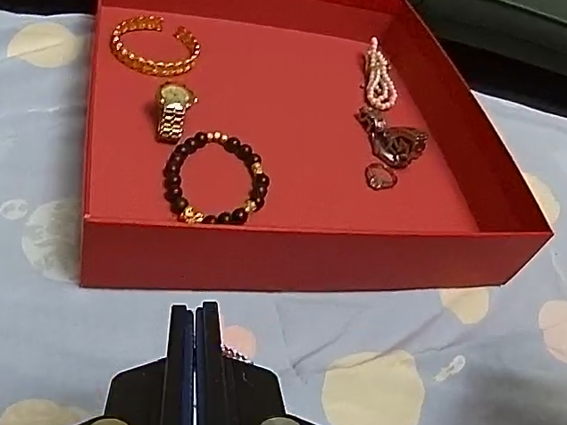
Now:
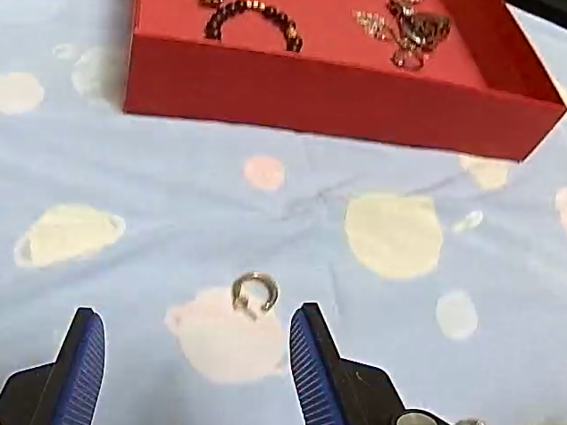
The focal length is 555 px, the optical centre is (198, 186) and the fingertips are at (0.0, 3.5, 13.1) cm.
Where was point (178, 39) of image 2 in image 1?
[134, 223]
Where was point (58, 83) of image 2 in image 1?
[8, 251]
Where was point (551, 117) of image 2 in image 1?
[536, 242]
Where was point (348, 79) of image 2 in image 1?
[323, 243]
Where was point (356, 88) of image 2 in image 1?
[331, 250]
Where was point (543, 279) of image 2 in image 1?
[527, 412]
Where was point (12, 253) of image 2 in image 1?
out of view
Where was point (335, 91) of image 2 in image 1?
[308, 255]
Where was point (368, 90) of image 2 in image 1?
[344, 250]
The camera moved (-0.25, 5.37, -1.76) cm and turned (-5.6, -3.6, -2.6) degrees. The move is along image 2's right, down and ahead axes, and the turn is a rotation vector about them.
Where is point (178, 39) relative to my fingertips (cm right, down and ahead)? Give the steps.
Match in image 1: (134, 223)
Lens distortion: small
Corrected for the turn = (134, 223) rotated by (5.6, 3.6, 2.6) degrees = (169, 167)
Disparity in y = 167 − 39 = 128 px
Pixels from centre = 167 − 186 = -19 px
Depth = (focal length × move down − pixels from centre × move ahead) / disparity = (555 × 5.37 − (-19) × (-1.76)) / 128 = (2980.35 − 33.44) / 128 = 2946.91 / 128 = 23.0 cm
Right of the camera = (x − centre x) × depth / focal length = (178 − 198) × 23.0 / 555 = -0.8 cm
Down from the camera = (y − centre y) × depth / focal length = (39 − 186) × 23.0 / 555 = -6.1 cm
Offset = (right, down, depth) − fingertips = (-0.8, -6.1, 23.0) − (0.0, 3.5, 13.1) = (-0.8, -9.6, 9.9) cm
Would closing now pinch that exact spot? no
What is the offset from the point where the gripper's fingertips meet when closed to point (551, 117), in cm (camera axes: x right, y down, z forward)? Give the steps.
Match in image 1: (536, 242)
Lens distortion: too large to triangulate
Depth by eye ≈ 26.5 cm
Right of the camera ≈ 19.9 cm
Down from the camera ≈ -3.9 cm
Offset = (right, down, depth) − fingertips = (19.9, -3.9, 26.5) − (0.0, 3.5, 13.1) = (19.9, -7.4, 13.4) cm
Would closing now pinch that exact spot? no
